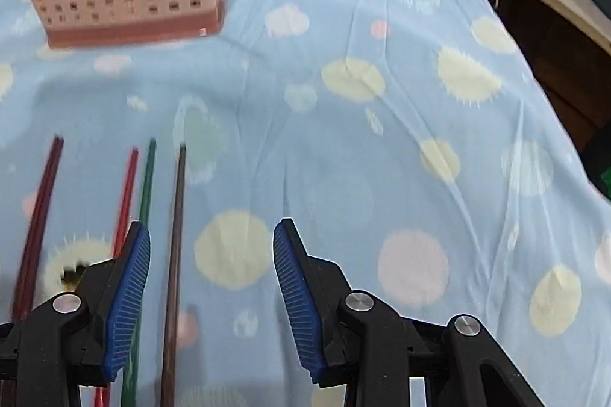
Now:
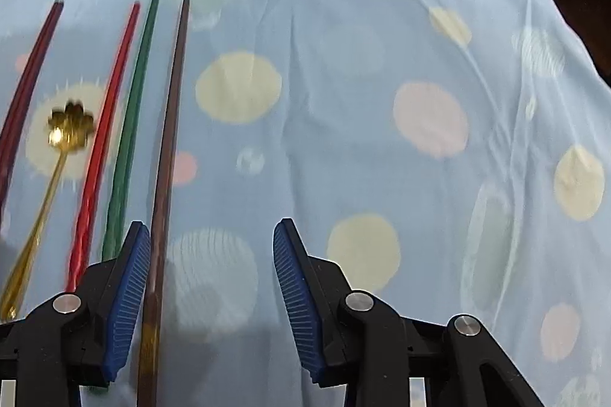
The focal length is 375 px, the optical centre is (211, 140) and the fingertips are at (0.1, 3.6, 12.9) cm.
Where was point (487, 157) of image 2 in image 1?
[464, 298]
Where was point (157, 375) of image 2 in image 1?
out of view
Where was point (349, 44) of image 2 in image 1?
[340, 196]
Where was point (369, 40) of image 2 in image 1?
[359, 190]
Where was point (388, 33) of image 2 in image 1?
[378, 179]
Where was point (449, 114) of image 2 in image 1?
[432, 261]
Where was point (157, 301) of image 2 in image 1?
out of view
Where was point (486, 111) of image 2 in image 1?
[468, 250]
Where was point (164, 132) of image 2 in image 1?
[168, 287]
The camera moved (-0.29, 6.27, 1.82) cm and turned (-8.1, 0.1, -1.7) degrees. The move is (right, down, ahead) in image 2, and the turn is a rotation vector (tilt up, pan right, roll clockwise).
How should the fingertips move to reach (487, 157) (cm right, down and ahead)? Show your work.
In image 1: (464, 298)
Lens distortion: too large to triangulate
Depth ≈ 16.0 cm
Right of the camera ≈ 14.7 cm
Down from the camera ≈ 0.9 cm
From the fingertips = (right, down, depth) - fingertips = (14.7, 0.9, 16.0) - (0.1, 3.6, 12.9) = (14.6, -2.7, 3.1) cm
Between the fingers? no
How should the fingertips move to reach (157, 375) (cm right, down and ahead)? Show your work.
In image 1: out of view, so can't triangulate
Depth ≈ 13.0 cm
Right of the camera ≈ -2.2 cm
Down from the camera ≈ 9.6 cm
From the fingertips = (right, down, depth) - fingertips = (-2.2, 9.6, 13.0) - (0.1, 3.6, 12.9) = (-2.3, 6.0, 0.1) cm
Between the fingers? no
